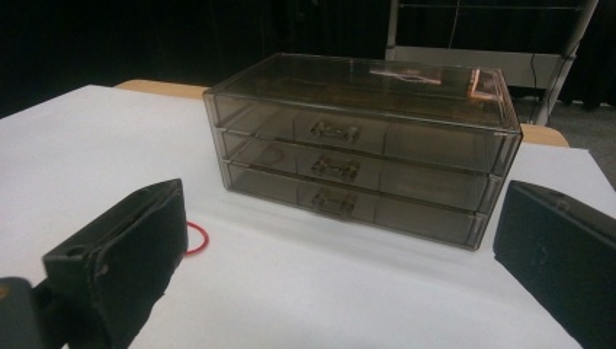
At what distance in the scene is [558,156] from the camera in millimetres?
347

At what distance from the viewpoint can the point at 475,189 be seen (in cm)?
22.2

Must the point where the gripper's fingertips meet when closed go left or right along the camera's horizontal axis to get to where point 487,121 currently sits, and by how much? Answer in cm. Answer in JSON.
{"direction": "right", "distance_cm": 10.7}

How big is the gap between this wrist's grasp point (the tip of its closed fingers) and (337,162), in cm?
14.3

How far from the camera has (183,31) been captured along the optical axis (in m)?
1.45

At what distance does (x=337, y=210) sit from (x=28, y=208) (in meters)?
0.31

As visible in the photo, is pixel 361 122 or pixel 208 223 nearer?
pixel 361 122

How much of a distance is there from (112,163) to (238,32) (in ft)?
4.18

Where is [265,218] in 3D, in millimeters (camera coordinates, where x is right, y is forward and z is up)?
(-39, 288, -41)

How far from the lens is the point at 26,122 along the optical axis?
482 mm

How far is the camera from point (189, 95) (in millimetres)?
588

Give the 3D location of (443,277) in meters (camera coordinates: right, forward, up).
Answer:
(0.100, 0.230, -0.075)

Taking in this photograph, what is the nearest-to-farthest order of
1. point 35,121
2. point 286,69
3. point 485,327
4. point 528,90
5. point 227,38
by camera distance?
point 485,327
point 286,69
point 35,121
point 227,38
point 528,90

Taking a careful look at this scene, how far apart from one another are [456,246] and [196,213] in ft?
0.75

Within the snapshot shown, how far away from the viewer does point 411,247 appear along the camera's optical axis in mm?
254

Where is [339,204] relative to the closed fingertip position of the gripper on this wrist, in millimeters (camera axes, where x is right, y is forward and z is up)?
(19, 163, -20)

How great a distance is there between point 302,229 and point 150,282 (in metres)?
0.21

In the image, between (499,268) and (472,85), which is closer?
(499,268)

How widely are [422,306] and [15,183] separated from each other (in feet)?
1.42

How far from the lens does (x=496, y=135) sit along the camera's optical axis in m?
0.20

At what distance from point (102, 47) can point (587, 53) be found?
7.971ft

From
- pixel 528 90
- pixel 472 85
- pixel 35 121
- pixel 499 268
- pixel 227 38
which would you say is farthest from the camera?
pixel 528 90

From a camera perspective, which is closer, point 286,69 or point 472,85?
point 472,85

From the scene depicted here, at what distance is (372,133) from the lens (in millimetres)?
229

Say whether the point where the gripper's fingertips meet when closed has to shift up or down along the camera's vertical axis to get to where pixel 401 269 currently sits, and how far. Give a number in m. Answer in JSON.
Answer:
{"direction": "down", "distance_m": 0.065}

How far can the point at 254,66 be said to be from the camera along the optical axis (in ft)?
1.05

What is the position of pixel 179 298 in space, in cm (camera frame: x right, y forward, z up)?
(-9.2, 22.5, -8.9)
